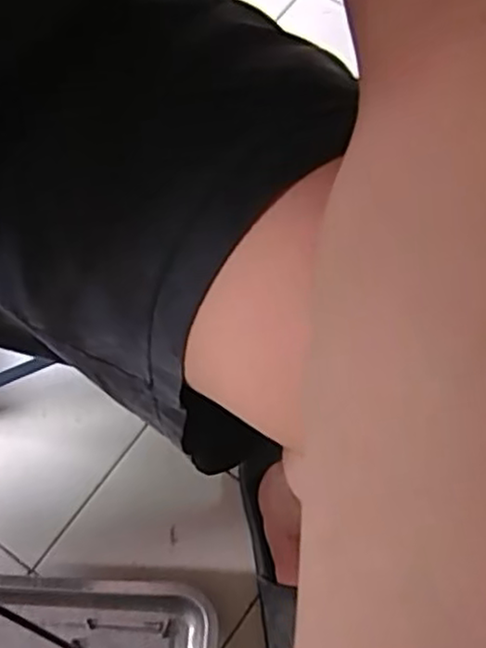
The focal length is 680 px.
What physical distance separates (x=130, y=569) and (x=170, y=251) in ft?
1.55

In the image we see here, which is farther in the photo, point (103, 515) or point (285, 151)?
point (103, 515)

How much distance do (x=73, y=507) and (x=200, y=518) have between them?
134mm

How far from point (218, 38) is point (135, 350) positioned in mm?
153

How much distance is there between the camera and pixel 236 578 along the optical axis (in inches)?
26.20

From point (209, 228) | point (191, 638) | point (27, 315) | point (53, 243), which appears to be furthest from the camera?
point (191, 638)

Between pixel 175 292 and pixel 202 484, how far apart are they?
442mm

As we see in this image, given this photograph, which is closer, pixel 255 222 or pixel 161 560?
pixel 255 222

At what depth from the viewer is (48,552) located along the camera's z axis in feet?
2.19

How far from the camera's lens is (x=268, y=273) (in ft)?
0.85

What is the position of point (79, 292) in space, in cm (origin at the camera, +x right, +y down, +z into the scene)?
(-8.5, -1.6, 35.2)

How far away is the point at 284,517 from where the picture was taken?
1.943ft

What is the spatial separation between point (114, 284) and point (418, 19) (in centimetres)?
17.7

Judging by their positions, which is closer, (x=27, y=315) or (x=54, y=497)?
(x=27, y=315)

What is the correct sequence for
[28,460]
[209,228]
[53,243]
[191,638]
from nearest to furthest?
[209,228]
[53,243]
[191,638]
[28,460]

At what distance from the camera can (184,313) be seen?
0.974 feet

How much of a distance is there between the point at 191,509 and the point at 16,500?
0.604 feet

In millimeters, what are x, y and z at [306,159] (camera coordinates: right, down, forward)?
(24, -61, 269)

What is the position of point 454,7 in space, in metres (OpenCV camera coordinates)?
(0.056, -0.084, 0.196)

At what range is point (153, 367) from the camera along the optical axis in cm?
34.8

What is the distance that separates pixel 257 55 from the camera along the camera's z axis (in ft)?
1.07

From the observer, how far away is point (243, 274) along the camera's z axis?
267 millimetres

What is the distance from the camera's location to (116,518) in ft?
2.26
